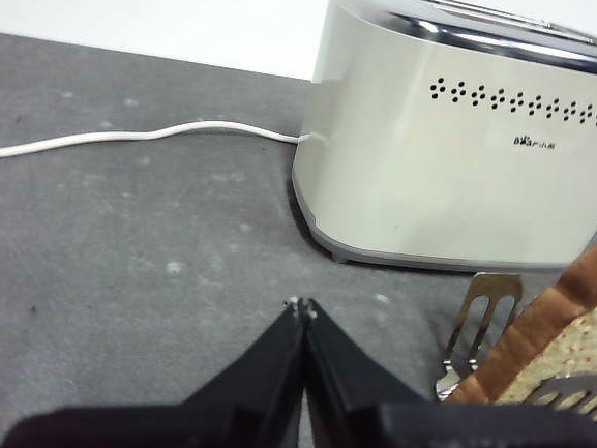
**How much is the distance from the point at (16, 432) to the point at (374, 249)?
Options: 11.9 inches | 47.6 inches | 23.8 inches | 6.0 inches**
11.9 inches

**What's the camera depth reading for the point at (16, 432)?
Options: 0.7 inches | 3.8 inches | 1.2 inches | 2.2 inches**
2.2 inches

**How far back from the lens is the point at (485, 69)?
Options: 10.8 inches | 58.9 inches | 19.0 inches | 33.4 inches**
10.8 inches

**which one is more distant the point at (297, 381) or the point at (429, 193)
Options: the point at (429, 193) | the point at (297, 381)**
the point at (429, 193)

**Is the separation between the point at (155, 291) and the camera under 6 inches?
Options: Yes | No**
No

